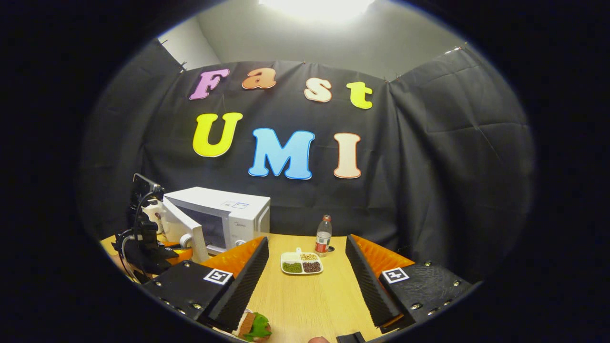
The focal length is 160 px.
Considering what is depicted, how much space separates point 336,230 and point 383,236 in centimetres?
32.9

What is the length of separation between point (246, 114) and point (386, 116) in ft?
3.053

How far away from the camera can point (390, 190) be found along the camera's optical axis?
85.8cm

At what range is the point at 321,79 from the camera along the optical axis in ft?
2.847

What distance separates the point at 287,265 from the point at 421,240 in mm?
722

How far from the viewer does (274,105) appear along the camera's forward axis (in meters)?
0.817

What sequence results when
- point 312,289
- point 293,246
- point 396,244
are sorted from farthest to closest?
point 396,244, point 293,246, point 312,289

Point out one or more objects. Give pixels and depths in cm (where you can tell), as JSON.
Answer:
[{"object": "dish", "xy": [301, 263], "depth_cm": 47.2}, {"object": "food", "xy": [257, 327]}, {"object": "microwave", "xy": [233, 212], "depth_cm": 41.0}]

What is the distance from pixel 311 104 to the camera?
846 mm

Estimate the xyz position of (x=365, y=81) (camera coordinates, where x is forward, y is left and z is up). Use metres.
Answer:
(0.918, -0.467, 0.831)

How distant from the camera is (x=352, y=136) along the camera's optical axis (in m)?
0.865

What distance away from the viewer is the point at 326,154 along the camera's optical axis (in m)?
0.842

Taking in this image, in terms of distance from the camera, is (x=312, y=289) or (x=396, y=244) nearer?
(x=312, y=289)

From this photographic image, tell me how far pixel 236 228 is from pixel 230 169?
494 millimetres

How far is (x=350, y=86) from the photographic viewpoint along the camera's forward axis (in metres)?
0.896

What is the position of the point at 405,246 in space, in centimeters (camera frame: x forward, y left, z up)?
(67.4, -59.6, -48.3)

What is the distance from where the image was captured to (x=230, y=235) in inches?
15.26
